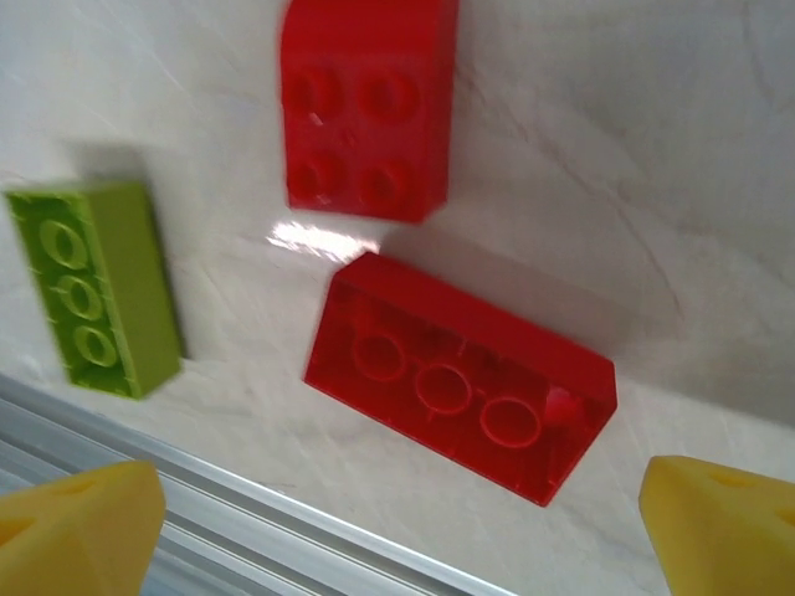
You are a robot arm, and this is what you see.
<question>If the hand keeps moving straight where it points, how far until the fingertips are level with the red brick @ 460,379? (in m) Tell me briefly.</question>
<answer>About 0.025 metres.</answer>
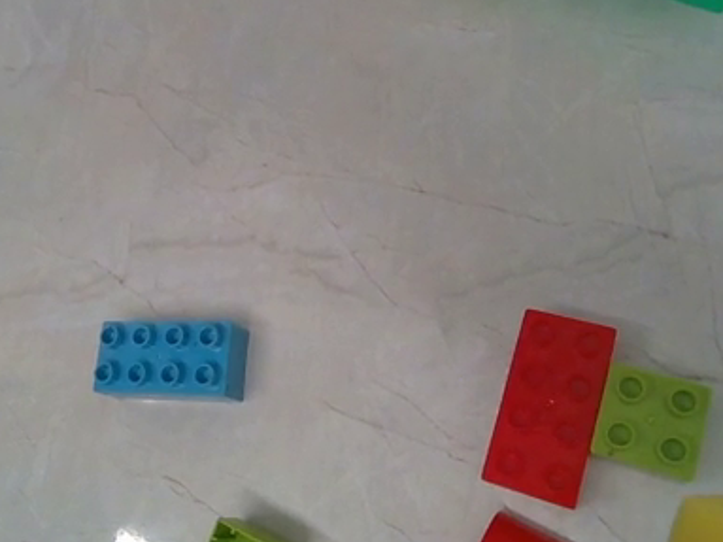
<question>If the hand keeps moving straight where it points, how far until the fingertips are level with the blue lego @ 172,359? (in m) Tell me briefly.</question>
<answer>About 0.194 metres.</answer>
